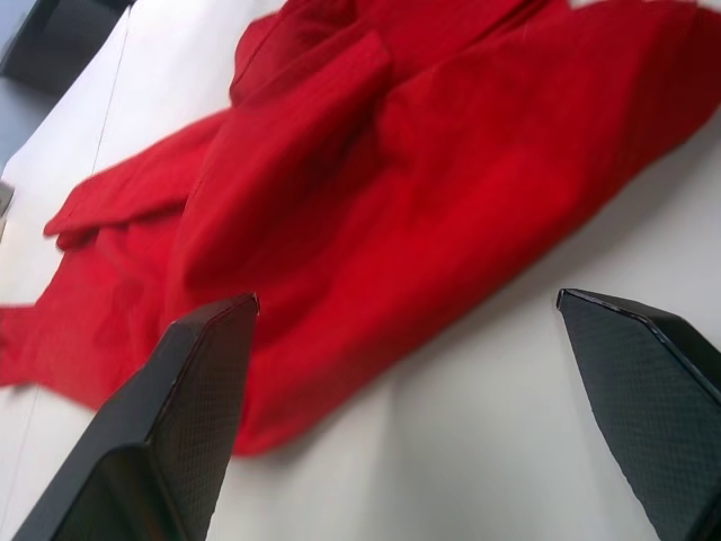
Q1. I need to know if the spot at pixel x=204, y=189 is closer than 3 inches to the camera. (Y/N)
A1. N

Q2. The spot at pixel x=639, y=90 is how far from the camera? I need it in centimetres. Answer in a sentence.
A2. The estimated depth of the spot at pixel x=639, y=90 from the camera is 8.7 centimetres.

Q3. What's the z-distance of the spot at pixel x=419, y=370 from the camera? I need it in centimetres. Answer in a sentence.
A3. The z-distance from the camera to the spot at pixel x=419, y=370 is 12.4 centimetres.

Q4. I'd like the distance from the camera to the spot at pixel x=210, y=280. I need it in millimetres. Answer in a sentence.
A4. From the viewpoint of this photo, the spot at pixel x=210, y=280 is 128 millimetres away.

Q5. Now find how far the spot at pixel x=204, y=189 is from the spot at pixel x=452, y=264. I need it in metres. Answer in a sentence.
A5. distance from the spot at pixel x=452, y=264 to the spot at pixel x=204, y=189 is roughly 0.079 metres

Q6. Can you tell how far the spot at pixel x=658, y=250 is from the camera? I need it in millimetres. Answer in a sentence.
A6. From where the picture was taken, the spot at pixel x=658, y=250 is about 99 millimetres away.

